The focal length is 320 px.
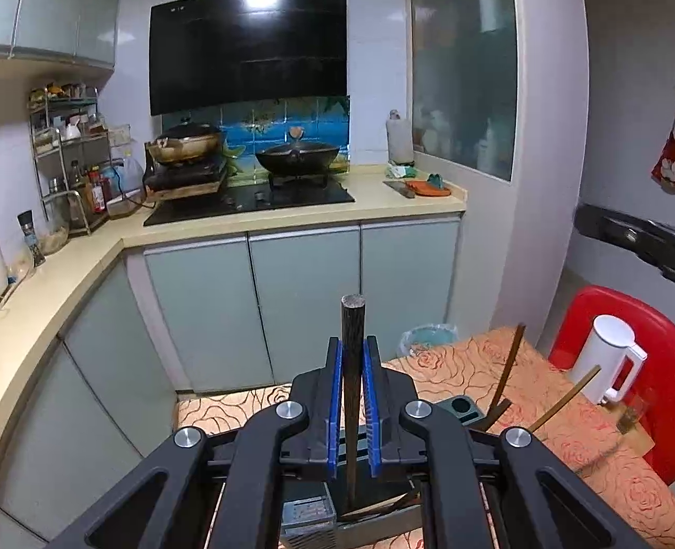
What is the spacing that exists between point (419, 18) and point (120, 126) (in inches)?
57.31

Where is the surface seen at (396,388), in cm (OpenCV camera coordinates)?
(1.8, 3.5, 9.3)

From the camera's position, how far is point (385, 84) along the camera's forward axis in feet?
4.347

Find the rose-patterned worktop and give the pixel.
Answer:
[610,466]

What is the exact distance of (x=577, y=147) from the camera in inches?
29.76

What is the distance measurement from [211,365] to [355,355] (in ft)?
4.052

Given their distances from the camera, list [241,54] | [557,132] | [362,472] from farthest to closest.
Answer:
[241,54]
[557,132]
[362,472]

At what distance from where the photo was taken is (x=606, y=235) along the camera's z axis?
12.4cm

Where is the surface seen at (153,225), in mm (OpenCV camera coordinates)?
(-618, -162, 952)

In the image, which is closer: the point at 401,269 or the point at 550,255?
the point at 550,255

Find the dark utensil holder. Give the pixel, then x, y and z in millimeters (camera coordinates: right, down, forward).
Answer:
(312, 524), at (-20, 186, 188)

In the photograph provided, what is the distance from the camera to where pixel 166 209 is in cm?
108.5

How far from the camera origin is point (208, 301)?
1050 mm

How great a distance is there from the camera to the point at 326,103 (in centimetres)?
132.3

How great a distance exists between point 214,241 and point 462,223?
85.8cm

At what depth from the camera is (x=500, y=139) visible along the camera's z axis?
0.824 metres

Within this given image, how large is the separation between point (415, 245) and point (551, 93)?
696 millimetres

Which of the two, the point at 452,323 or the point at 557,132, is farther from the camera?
the point at 452,323

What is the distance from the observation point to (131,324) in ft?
2.991

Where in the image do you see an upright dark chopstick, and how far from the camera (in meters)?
(352,341), 0.108 meters
